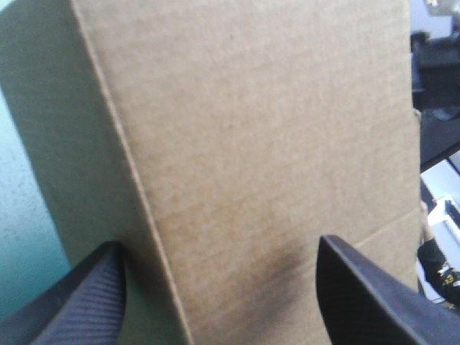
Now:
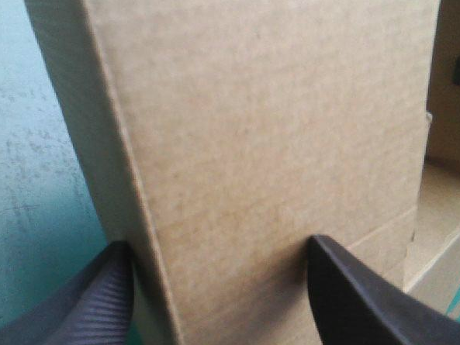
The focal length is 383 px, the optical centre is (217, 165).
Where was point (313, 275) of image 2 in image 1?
on the gripper
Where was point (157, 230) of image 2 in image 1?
moved
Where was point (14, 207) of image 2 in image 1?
out of view
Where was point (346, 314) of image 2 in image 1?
on the gripper
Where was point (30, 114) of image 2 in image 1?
out of view
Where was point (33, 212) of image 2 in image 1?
out of view
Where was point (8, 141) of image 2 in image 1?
out of view
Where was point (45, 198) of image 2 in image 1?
out of view
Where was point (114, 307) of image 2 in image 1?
on the gripper
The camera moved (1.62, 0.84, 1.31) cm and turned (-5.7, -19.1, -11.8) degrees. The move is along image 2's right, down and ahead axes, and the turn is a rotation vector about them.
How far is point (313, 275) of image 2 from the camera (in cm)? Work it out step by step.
In image 1: it moves with the camera, so can't triangulate
Estimated depth ≈ 11.2 cm
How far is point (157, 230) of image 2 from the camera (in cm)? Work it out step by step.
In image 1: it moved, so can't triangulate
Estimated depth ≈ 8.7 cm
